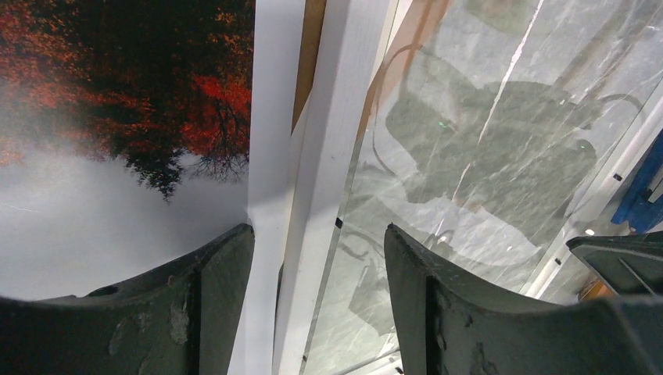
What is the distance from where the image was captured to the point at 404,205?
201mm

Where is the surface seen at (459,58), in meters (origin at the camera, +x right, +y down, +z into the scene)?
(0.061, -0.062, 0.160)

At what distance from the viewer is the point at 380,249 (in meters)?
0.214

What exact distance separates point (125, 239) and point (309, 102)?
87mm

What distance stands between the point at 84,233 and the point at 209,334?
6.2cm

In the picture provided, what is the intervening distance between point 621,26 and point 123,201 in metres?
0.291

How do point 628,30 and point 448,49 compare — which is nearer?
point 448,49

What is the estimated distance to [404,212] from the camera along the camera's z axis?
20.4cm

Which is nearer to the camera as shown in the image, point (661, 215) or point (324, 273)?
point (324, 273)

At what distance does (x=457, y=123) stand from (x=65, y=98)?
17.1cm

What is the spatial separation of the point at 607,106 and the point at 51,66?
334mm

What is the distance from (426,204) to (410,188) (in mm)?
23

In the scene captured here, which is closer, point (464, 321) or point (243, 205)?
point (464, 321)

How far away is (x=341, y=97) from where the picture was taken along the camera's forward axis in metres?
0.121

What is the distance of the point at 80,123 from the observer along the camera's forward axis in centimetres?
10.0

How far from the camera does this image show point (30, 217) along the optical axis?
0.107m

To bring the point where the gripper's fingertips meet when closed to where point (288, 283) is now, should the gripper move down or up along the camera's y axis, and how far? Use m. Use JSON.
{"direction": "down", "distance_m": 0.031}

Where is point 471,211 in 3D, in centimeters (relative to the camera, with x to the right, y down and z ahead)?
(10.2, 1.6, 24.3)

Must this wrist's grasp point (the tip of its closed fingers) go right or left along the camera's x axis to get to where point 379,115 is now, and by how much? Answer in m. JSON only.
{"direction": "right", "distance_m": 0.029}

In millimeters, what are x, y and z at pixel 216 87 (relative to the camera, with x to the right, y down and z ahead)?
(-38, -34, 113)

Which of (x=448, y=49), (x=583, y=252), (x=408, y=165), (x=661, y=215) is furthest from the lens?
(x=661, y=215)

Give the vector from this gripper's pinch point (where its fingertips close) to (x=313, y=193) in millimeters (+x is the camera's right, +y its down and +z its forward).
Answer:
(-1, -16, -11)

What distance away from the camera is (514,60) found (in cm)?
17.9

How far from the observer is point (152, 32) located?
0.316ft

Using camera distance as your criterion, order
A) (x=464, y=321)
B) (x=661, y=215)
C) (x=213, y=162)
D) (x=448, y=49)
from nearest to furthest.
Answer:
(x=464, y=321)
(x=213, y=162)
(x=448, y=49)
(x=661, y=215)

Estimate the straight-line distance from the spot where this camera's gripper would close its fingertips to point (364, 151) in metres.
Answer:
0.044

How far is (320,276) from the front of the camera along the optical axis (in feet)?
0.572
